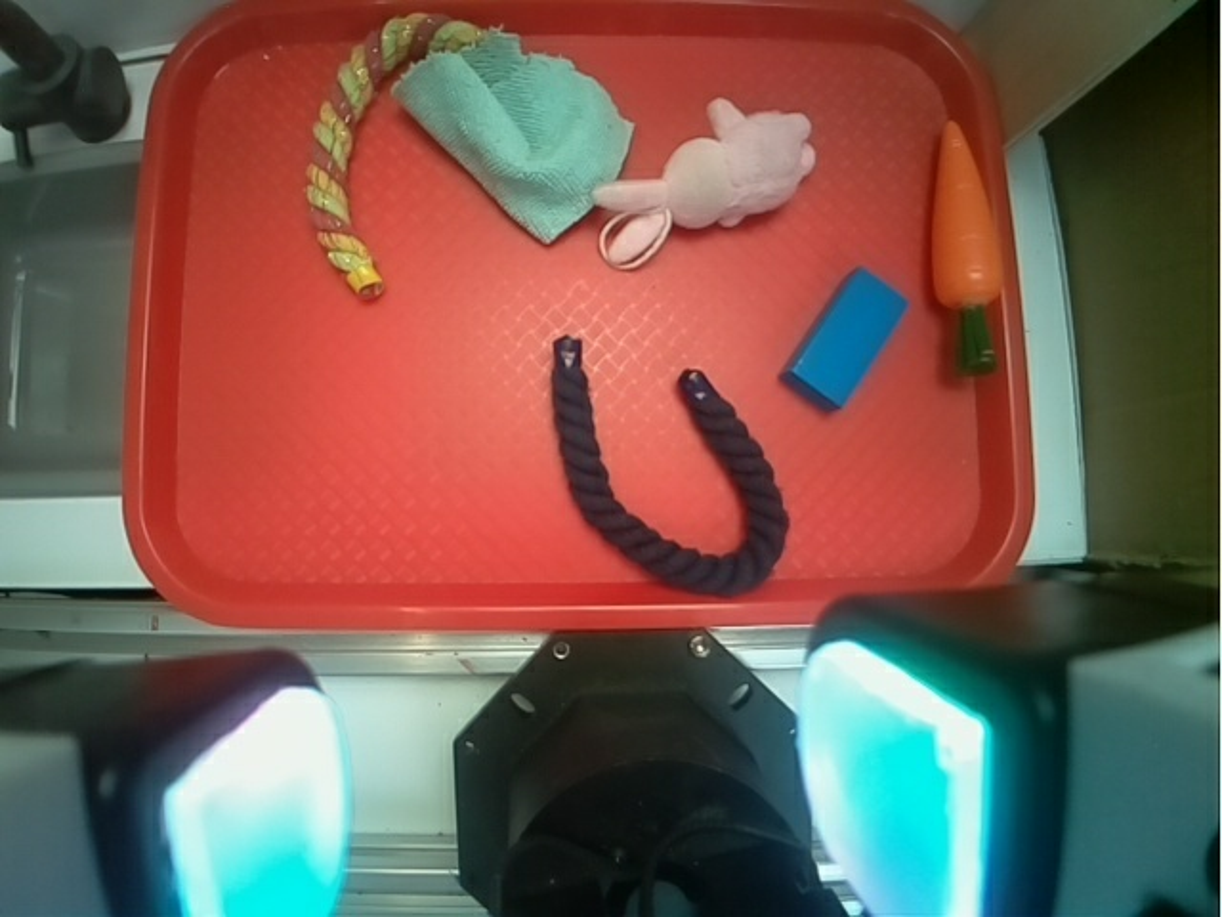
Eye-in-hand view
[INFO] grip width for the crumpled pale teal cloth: 83 mm
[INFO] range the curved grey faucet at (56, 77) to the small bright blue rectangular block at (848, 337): 387 mm
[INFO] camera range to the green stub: 269 mm
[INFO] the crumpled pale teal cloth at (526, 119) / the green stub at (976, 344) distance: 221 mm
